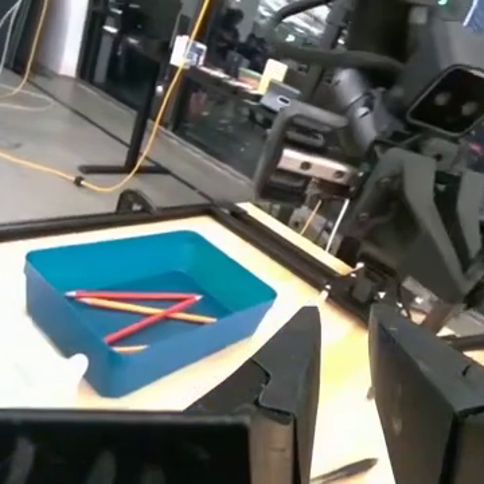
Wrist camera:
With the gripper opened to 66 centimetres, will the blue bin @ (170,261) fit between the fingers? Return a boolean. true
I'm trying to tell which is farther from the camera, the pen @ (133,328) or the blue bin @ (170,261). blue bin
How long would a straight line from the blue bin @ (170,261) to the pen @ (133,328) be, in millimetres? 163
